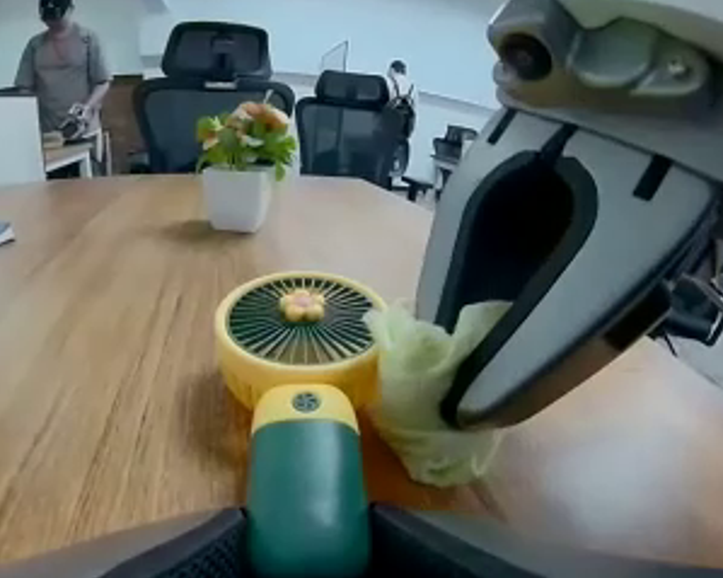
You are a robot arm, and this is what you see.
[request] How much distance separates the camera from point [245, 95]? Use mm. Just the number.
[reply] 1077
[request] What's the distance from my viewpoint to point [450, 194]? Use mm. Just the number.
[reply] 155
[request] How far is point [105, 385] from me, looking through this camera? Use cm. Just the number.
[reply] 14.7
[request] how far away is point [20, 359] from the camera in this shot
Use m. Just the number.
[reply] 0.148
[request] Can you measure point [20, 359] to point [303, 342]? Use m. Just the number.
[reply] 0.168
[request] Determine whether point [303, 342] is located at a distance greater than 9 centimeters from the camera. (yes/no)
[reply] Yes.
